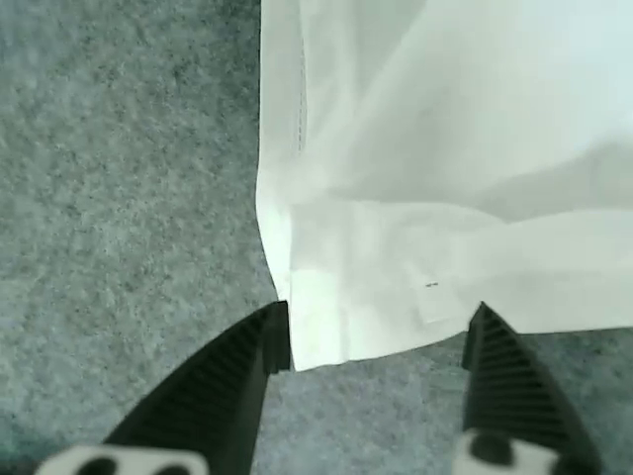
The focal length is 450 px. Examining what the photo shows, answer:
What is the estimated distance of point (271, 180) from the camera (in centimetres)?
17.3

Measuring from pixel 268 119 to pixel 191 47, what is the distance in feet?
0.122

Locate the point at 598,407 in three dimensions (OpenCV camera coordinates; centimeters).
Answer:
(12.1, 7.2, 19.0)

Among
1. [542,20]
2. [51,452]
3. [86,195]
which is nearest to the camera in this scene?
[542,20]

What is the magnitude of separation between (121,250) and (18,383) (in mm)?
86

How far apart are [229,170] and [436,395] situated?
129 millimetres

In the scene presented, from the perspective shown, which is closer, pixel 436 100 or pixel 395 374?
pixel 436 100

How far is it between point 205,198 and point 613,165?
0.495 ft

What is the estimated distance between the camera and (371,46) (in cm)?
15.6

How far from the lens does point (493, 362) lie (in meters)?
0.101

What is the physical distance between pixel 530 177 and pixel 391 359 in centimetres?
9.0

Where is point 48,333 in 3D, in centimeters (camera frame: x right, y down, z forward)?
(-11.7, 4.2, 19.7)

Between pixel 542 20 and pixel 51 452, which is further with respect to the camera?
pixel 51 452

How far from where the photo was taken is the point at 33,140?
0.574ft

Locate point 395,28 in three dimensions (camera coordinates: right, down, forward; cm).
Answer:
(2.8, -7.2, 15.4)

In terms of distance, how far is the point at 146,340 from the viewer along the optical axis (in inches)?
7.66

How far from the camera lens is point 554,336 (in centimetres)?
18.3

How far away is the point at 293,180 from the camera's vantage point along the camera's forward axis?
0.169m

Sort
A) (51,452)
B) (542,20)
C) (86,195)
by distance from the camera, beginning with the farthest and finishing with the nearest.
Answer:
(51,452)
(86,195)
(542,20)

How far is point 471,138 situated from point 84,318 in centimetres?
17.5

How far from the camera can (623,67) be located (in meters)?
0.153

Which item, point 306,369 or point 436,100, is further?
point 306,369

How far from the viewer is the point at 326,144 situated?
0.164 m
